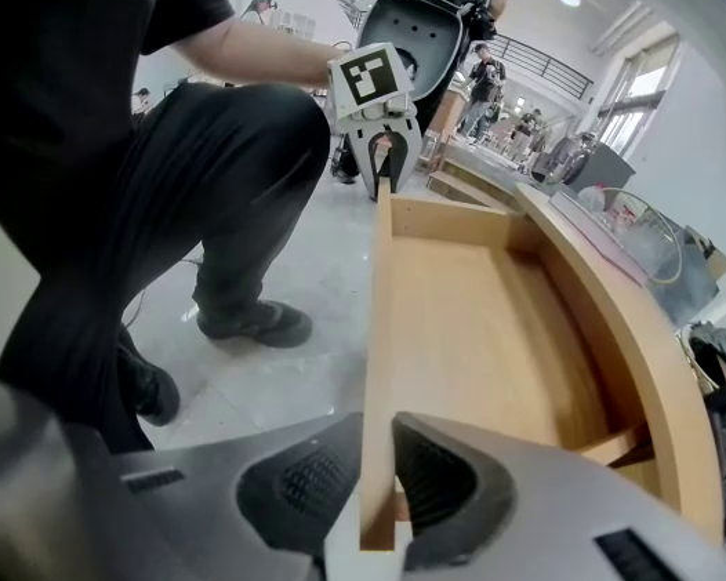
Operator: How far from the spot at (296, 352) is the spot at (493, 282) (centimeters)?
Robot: 46.8 cm
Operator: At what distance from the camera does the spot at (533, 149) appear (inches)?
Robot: 161.1 in
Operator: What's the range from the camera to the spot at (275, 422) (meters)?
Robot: 0.388 m
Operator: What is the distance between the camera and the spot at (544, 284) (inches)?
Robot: 9.4 in
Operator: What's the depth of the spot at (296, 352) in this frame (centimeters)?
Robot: 50.9 cm
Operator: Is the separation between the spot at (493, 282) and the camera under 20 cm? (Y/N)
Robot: N
